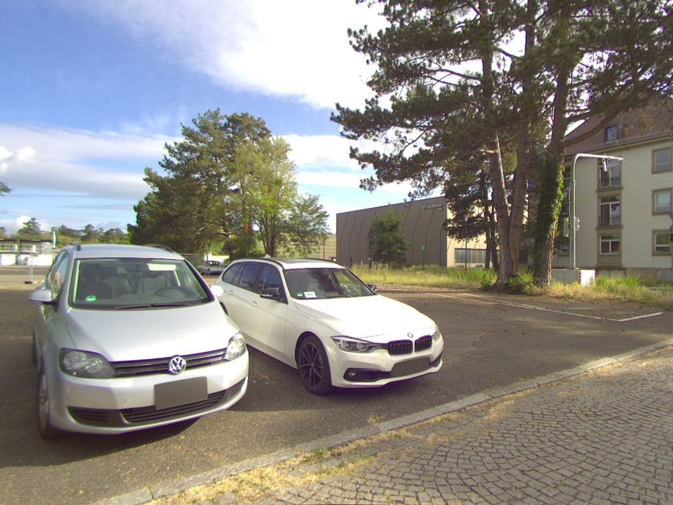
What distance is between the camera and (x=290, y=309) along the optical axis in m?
5.13

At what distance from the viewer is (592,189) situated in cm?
4061

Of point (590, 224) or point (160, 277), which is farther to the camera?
point (590, 224)

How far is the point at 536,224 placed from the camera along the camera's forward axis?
17341 mm

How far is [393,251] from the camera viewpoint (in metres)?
48.4

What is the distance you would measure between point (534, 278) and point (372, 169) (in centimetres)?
813

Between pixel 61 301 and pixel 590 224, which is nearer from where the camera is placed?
pixel 61 301

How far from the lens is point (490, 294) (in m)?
14.8

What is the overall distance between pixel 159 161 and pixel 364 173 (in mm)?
37043

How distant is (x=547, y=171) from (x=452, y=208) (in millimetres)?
32956

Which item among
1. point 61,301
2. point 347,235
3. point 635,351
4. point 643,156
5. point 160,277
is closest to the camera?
point 61,301

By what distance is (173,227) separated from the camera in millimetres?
44373

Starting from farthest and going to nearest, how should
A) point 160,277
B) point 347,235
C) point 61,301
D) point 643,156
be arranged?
point 347,235
point 643,156
point 160,277
point 61,301

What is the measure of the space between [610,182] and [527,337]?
39.8m

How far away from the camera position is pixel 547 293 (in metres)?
15.3

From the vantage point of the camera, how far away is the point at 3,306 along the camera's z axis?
9.74 metres

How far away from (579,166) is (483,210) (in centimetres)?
1004

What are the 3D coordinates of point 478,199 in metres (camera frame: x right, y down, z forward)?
(13.81, -4.97, 40.14)

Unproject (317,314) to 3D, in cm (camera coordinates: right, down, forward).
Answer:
(-22, 69, 475)

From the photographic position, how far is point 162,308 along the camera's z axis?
3890 mm

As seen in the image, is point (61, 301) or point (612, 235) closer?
point (61, 301)

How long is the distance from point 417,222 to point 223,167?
28424 mm

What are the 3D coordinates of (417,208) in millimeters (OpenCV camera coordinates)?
(11926, -6296, 60917)
